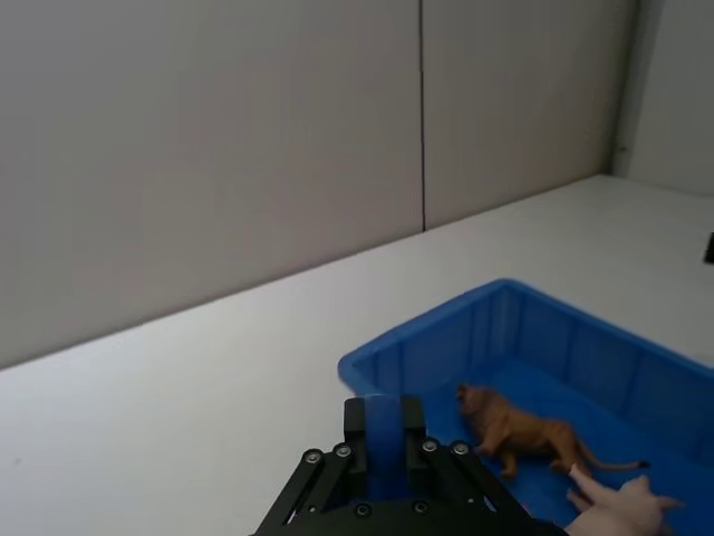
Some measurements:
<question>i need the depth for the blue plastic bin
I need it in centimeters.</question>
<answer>~30 centimeters</answer>
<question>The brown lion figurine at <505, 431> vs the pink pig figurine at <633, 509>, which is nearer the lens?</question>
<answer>the pink pig figurine</answer>
